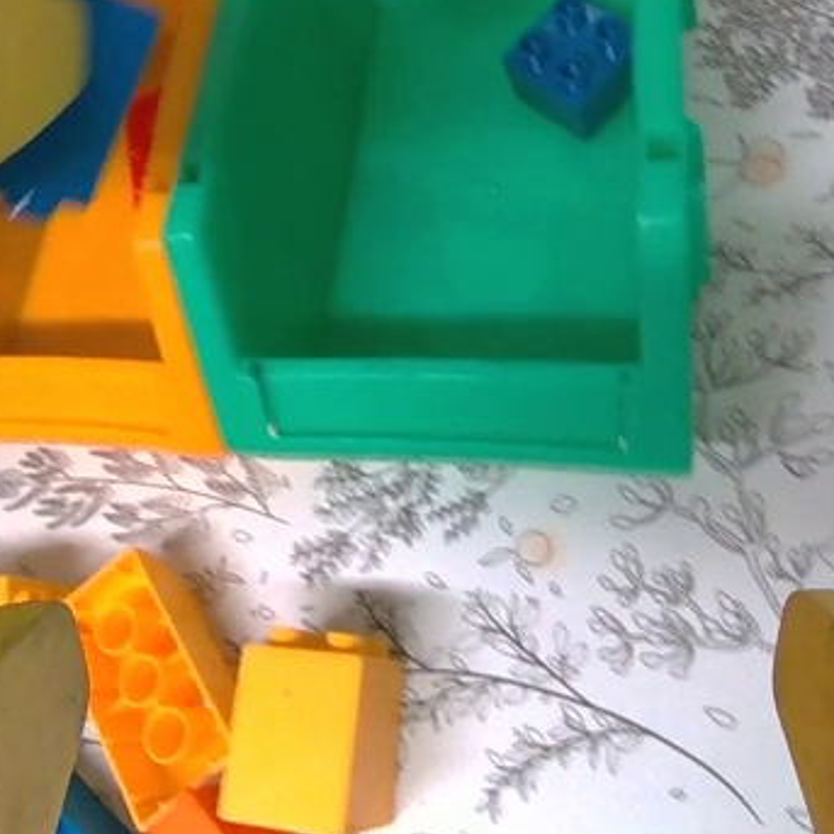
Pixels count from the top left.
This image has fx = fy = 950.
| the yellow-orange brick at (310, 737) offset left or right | left by 2.5 centimetres |
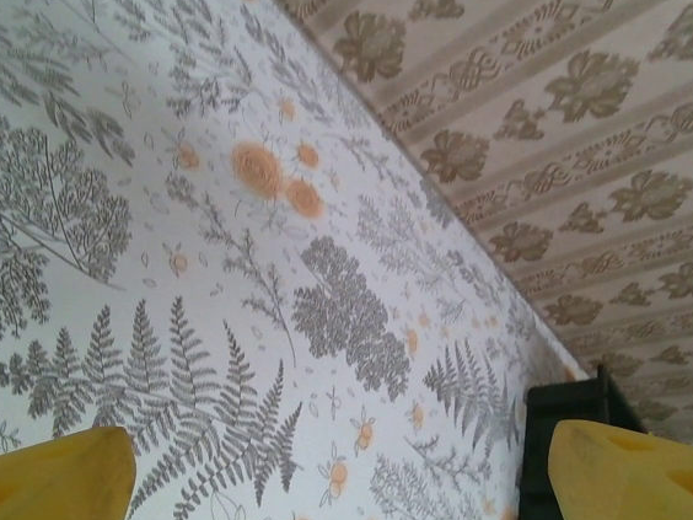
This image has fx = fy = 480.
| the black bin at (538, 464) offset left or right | right by 18.9 centimetres |
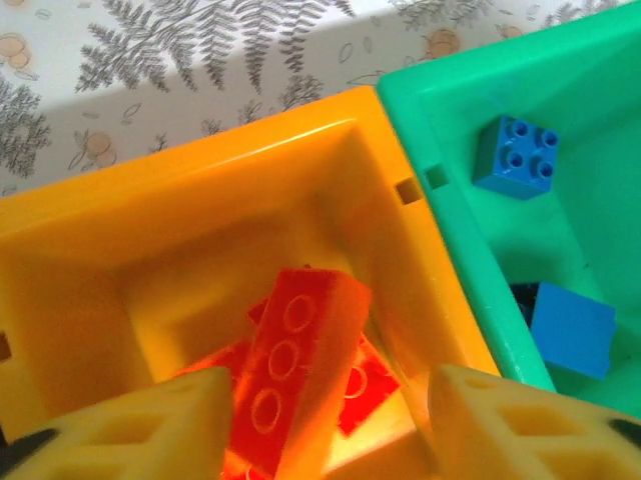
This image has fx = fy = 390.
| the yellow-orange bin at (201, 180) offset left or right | left by 3.6 centimetres |
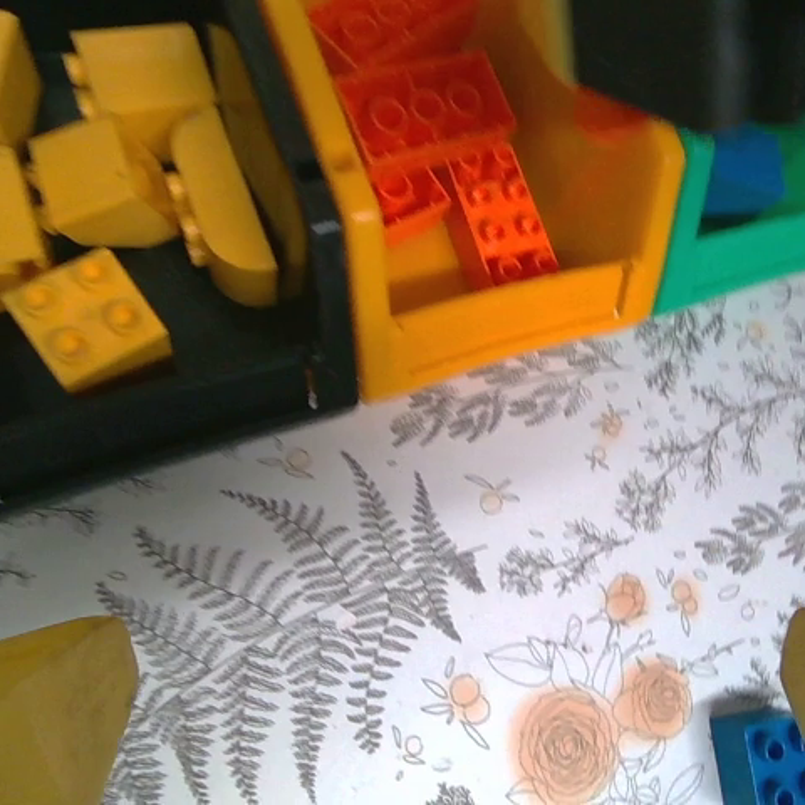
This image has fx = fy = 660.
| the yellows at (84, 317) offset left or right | left by 10.5 centimetres |
